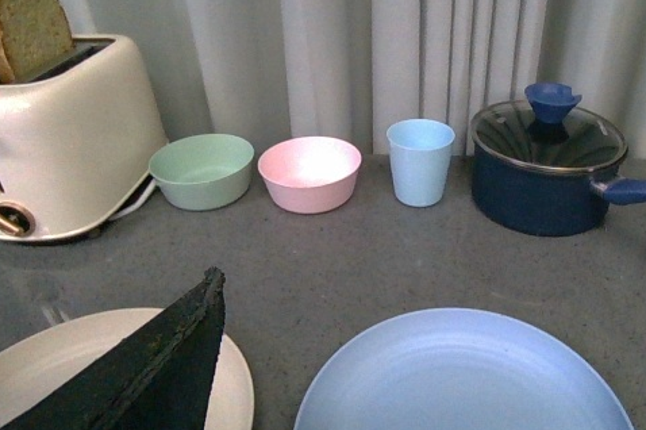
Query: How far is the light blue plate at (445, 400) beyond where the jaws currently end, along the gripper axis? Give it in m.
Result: 0.181 metres ahead.
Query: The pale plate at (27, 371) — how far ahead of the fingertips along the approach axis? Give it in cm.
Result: The pale plate at (27, 371): 19.1 centimetres.
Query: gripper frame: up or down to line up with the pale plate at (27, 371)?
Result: For pointing at the pale plate at (27, 371), the required vertical shift in gripper coordinates is down.
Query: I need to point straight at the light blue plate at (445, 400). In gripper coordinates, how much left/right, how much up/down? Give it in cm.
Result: The gripper should go 2.5 centimetres right and 27.1 centimetres down.
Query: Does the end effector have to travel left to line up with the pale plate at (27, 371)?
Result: yes
